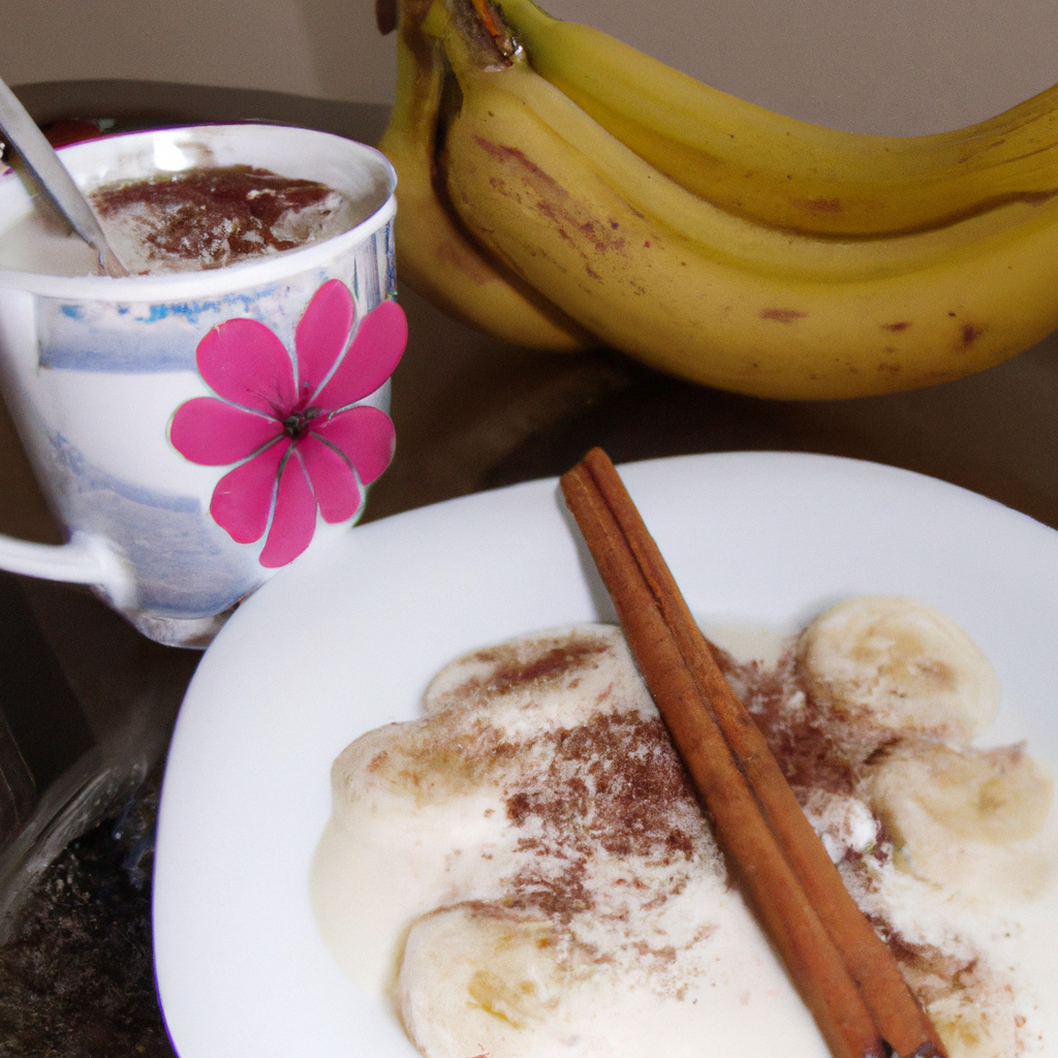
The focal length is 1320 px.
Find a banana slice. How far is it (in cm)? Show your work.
Location: (899, 667)
Opposite edges: (802, 633), (997, 704)
Span in the image = √((997 - 802)² + (704 - 633)²) = 208 px
Physical span ≈ 3.1 cm
Depth = focal length × physical span / span in the image = 1320 × 3.1 / 208 = 19.7 cm
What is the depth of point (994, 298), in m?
0.230
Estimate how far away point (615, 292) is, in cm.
23.8
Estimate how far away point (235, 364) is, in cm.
18.8
